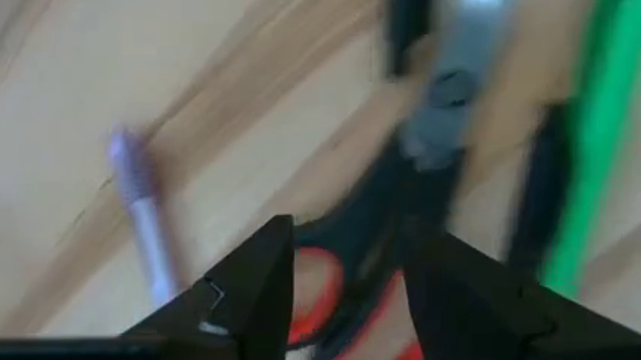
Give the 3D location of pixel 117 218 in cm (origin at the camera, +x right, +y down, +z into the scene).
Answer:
(-7.6, 1.4, 17.9)

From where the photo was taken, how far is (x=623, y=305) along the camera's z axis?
179 mm

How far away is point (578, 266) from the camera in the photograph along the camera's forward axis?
171 millimetres

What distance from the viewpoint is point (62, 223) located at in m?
0.181

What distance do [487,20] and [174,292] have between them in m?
0.146

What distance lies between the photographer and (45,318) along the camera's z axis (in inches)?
7.74

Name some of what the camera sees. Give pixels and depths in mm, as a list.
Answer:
- red-handled scissors (429, 156): 162 mm
- pink pen (145, 202): 172 mm
- green marker (599, 103): 150 mm

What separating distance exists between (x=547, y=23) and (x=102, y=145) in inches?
6.03

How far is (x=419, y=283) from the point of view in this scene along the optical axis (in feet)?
0.307

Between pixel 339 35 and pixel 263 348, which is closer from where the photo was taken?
pixel 263 348

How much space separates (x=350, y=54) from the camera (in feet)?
0.504

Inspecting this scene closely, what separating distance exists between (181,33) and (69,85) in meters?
0.045

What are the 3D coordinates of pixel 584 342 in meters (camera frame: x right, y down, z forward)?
(0.031, 0.019, 0.058)

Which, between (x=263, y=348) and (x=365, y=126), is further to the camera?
(x=365, y=126)

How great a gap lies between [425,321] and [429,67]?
88 mm

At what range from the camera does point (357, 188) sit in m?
0.168

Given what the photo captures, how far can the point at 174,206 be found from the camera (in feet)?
0.576

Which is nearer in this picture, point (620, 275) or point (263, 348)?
point (263, 348)
